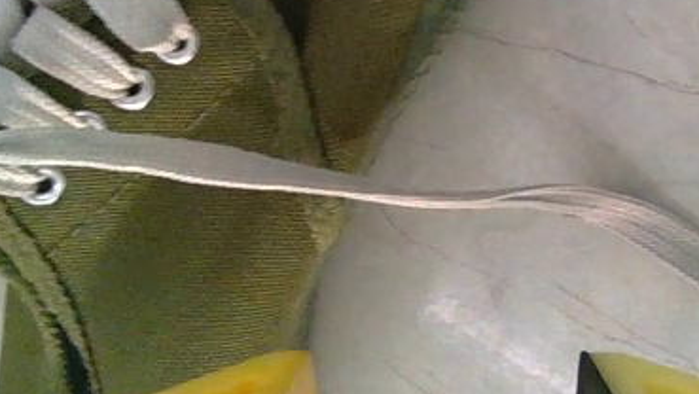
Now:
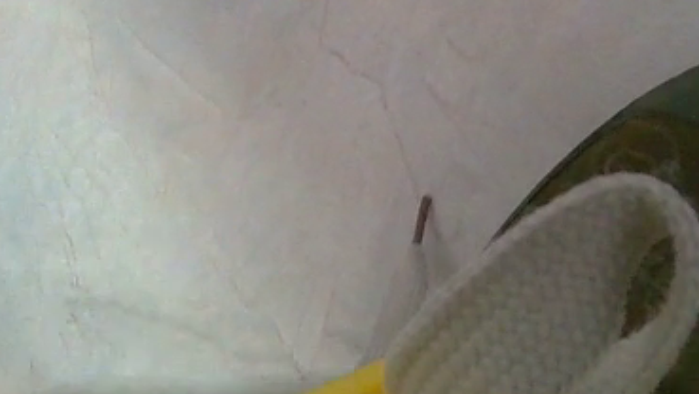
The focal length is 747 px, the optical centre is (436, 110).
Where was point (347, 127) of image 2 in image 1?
out of view
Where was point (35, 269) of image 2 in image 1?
out of view
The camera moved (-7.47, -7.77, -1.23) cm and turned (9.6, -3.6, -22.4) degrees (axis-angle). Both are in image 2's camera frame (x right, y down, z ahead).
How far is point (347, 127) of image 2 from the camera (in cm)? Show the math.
Same point in image 1: out of view, so can't triangulate
Estimated depth ≈ 26.5 cm
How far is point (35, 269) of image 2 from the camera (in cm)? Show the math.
Same point in image 1: out of view, so can't triangulate
Estimated depth ≈ 32.4 cm
